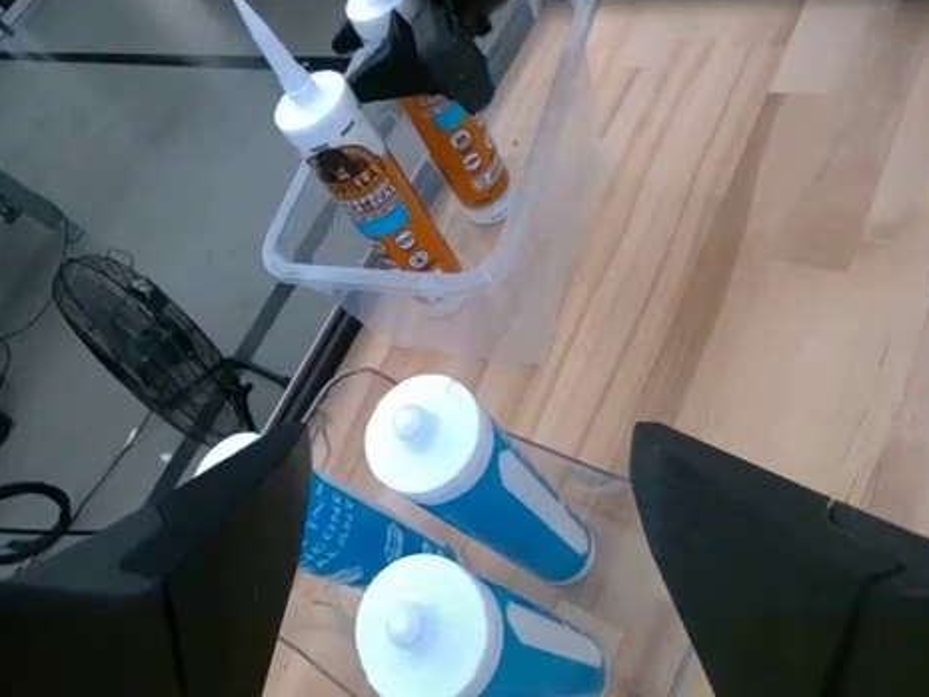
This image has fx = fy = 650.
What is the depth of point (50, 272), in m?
2.501
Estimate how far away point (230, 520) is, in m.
0.071
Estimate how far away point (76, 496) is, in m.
1.877
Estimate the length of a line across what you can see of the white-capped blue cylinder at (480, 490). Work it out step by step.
Physical span ≈ 4.1 cm
Edge pixels: (459, 527), (510, 441)
Span in pixels = √((510 − 459)² + (527 − 441)²) = 100 px
